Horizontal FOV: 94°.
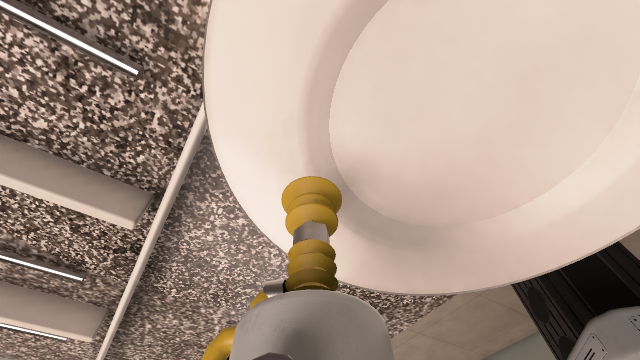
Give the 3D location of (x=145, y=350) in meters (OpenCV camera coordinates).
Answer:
(-0.379, 0.371, 0.656)

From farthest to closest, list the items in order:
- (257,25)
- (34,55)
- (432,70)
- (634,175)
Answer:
(34,55)
(634,175)
(432,70)
(257,25)

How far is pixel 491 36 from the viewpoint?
5.11 inches

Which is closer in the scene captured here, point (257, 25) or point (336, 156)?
point (257, 25)

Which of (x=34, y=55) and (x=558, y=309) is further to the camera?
(x=558, y=309)

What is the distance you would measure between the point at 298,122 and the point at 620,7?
142 mm

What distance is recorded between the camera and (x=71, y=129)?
34.6 centimetres

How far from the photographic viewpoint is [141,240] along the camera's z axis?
45.5 centimetres

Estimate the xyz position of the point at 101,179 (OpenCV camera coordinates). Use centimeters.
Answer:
(-27.3, -0.1, 37.7)

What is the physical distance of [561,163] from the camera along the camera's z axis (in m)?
0.17

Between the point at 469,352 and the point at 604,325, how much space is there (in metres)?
2.41

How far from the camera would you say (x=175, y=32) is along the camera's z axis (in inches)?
11.37

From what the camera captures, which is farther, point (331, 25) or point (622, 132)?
point (622, 132)

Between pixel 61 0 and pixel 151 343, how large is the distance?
638 mm

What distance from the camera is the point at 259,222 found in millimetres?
174

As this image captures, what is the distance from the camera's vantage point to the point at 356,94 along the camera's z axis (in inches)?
5.66

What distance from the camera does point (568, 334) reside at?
0.84 metres

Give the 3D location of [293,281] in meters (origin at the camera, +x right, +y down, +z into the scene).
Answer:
(-0.008, 0.030, 0.089)

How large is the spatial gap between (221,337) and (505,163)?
0.17 meters

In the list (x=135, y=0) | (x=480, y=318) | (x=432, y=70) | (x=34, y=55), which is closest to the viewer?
(x=432, y=70)

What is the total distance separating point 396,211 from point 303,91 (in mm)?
98

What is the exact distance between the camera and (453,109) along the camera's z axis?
0.489 ft

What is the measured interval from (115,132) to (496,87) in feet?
1.25
